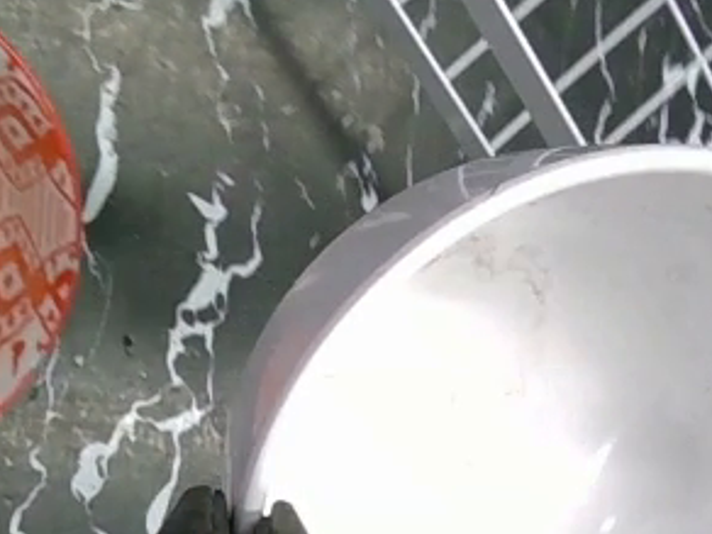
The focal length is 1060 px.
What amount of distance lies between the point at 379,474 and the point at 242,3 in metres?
0.20

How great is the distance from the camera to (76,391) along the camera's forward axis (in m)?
0.33

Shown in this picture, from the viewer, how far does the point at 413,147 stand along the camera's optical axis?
37.2 centimetres

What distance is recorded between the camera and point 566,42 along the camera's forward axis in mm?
391

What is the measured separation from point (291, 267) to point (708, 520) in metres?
0.20

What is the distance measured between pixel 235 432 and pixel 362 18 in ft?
0.78

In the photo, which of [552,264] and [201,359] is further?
[201,359]

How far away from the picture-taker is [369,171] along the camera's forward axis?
0.37 metres

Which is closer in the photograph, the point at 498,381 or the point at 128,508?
the point at 498,381

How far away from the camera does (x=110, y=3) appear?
0.32m

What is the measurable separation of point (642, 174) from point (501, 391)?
0.183 ft

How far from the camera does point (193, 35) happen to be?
13.12 inches

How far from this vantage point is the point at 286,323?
14.4 centimetres

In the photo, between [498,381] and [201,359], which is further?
[201,359]

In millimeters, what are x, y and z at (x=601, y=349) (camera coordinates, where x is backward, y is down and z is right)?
(-191, 15, 43)

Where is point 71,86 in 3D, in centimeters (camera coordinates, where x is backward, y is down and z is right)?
(-31.9, -5.4, -8.6)

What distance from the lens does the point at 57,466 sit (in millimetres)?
334

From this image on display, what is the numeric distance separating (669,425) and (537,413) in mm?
23

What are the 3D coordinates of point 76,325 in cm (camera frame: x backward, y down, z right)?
(-33.0, 1.9, -8.9)

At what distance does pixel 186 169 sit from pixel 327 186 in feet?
0.16

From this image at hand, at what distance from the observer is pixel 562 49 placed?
39.1cm
